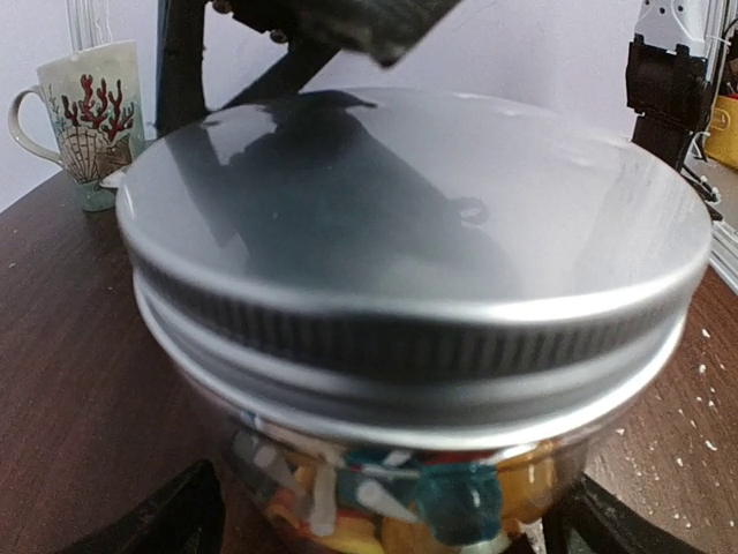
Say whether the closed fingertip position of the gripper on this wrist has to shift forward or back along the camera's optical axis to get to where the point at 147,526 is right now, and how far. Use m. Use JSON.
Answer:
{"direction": "back", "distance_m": 0.035}

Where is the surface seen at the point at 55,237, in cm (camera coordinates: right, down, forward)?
(-26.9, -4.3, 24.5)

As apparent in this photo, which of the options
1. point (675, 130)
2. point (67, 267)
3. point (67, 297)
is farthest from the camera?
point (675, 130)

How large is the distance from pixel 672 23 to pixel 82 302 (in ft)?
1.638

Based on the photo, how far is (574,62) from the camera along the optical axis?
0.471 metres

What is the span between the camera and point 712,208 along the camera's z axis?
0.297 m

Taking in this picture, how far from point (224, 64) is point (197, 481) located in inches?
22.55

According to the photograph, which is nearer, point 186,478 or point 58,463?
point 186,478

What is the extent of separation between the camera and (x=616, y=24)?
429 mm

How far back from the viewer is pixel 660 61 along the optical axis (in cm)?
25.3

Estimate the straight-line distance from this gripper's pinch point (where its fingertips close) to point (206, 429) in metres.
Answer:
0.070

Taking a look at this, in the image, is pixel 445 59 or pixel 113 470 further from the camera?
pixel 445 59

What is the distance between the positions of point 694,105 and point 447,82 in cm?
33.9

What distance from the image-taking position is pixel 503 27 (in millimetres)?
447

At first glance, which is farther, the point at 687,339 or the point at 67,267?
the point at 67,267

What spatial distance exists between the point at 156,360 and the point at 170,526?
10.0cm

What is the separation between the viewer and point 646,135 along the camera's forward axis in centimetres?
31.4

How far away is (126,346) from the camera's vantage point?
0.506 ft

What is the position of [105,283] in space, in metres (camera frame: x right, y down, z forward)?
(-0.165, -0.003, 0.194)

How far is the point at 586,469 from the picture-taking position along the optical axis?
11.1 centimetres

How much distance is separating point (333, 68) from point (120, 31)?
0.357 m

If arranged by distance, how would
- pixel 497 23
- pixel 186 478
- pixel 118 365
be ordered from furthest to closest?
pixel 497 23 → pixel 118 365 → pixel 186 478

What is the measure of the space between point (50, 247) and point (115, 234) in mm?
67

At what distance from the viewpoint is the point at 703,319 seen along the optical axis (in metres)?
0.172

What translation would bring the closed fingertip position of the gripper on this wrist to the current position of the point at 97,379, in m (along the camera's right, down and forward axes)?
(-0.126, -0.013, 0.045)

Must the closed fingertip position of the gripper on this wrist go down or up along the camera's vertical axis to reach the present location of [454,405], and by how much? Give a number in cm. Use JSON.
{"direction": "up", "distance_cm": 4.2}

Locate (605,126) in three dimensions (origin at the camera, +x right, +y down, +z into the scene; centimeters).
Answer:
(37.6, -26.9, 53.0)
